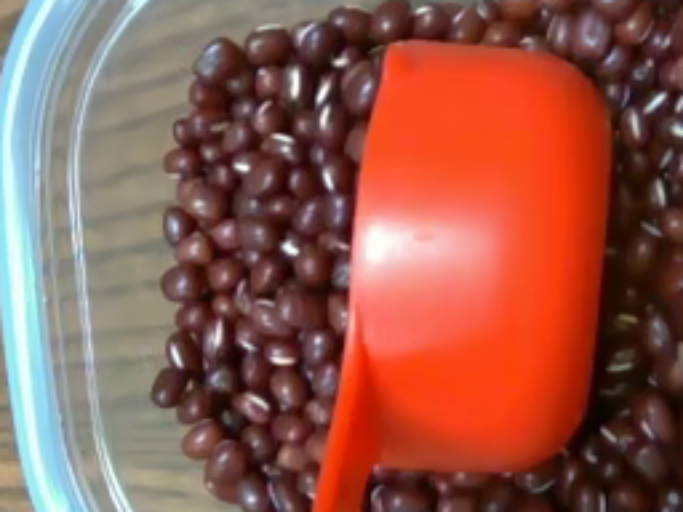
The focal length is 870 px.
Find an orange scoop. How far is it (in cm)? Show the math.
Position in the image: (484, 204)
Edges: (344, 341), (587, 376)
Size in pixels = sqrt((587 - 344)^2 + (376 - 341)^2) = 246 px
True size ≈ 3.2 cm
Depth = focal length * true size / size in pixels = 870 * 3.2 / 246 = 11.3 cm
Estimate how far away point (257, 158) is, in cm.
14.5
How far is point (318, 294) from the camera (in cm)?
14.1
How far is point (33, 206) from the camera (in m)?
0.131
